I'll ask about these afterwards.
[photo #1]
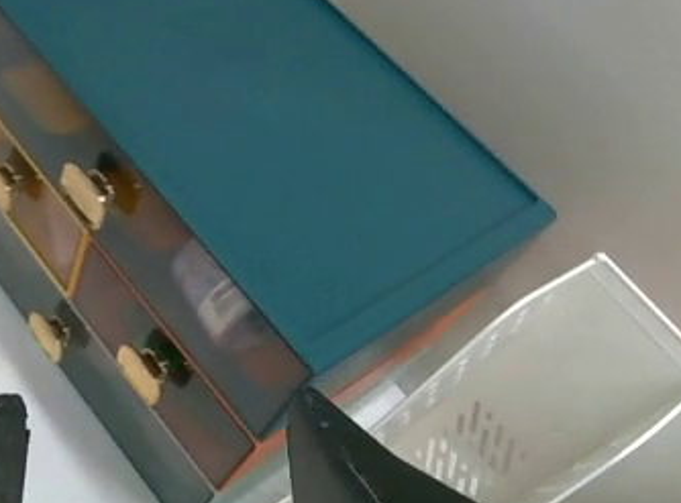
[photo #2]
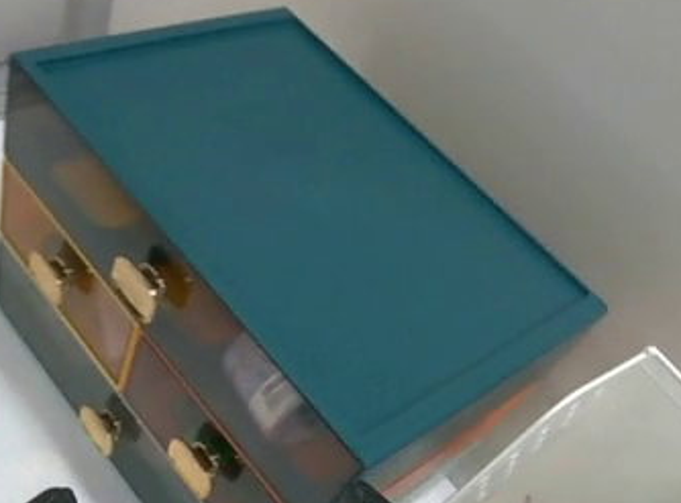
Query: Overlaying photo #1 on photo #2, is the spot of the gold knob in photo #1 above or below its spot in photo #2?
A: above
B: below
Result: A
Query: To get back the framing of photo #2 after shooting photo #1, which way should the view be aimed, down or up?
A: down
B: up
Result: B
